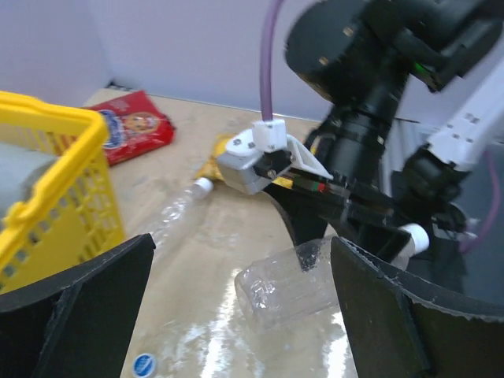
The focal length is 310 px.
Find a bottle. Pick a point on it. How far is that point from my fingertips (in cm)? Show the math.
Where the fingertips would meet: pixel (240, 242), depth ≈ 14.8 cm
Bottle: pixel (279, 293), depth ≈ 26.0 cm
Ahead = object depth - fingertip depth = 26.0 - 14.8 = 11.2 cm
Right of the fingertips ≈ 2.7 cm
Down from the fingertips ≈ 6.2 cm
Distance = √(ahead² + right² + down²) = √(11.2² + 2.7² + 6.2²) = 13.1 cm
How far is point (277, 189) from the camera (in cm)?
27.9
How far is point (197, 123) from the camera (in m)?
0.734
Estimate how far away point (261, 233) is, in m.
0.540
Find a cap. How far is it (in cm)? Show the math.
Position in the image: (144, 364)
Edge pixels: (133, 365), (155, 365)
Size in pixels = 155 - 133 = 22 px
True size ≈ 2.7 cm
Depth = focal length · true size / size in pixels = 310 · 2.7 / 22 = 38.0 cm
